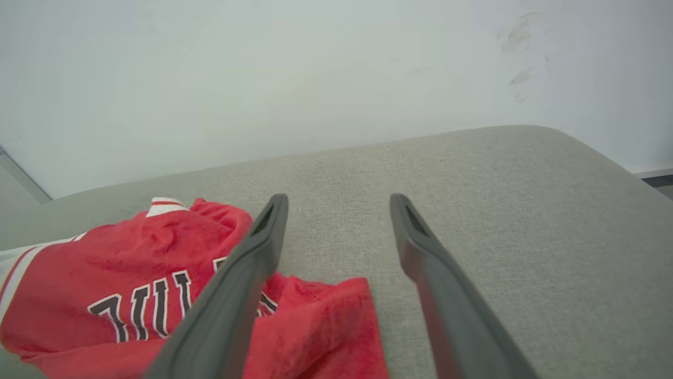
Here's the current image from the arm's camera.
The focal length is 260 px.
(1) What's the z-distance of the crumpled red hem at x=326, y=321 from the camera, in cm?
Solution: ~17.8 centimeters
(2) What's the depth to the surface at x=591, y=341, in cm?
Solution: ~16.1 centimeters
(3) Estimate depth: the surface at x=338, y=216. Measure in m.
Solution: ~0.297 meters
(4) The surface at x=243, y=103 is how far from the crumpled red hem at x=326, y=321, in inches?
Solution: ~21.6 inches
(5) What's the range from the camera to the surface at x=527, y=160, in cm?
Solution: ~33.2 centimeters
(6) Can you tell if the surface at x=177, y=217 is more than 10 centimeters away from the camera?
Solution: Yes
